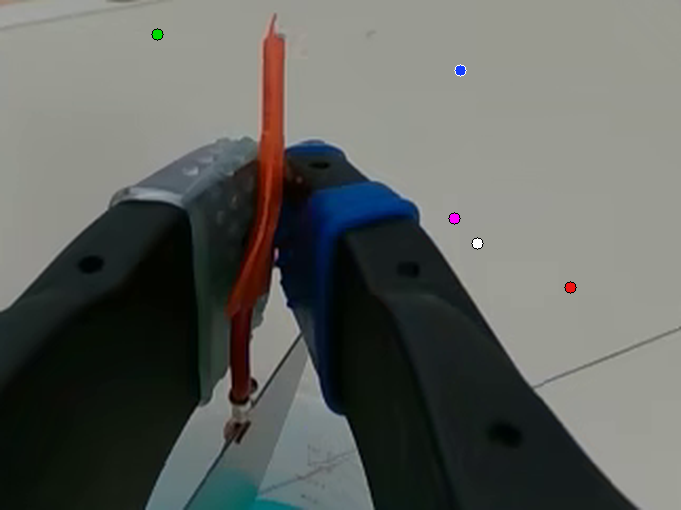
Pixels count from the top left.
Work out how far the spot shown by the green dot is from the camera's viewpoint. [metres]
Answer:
About 0.394 m
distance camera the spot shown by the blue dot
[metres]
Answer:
About 0.404 m
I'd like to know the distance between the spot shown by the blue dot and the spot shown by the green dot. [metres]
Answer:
About 0.150 m
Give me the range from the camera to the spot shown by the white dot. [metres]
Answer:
About 0.345 m
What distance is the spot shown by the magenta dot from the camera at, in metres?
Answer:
About 0.352 m
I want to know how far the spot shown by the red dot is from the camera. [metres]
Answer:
About 0.337 m
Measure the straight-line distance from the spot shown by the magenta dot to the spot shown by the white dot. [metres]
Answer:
About 0.016 m
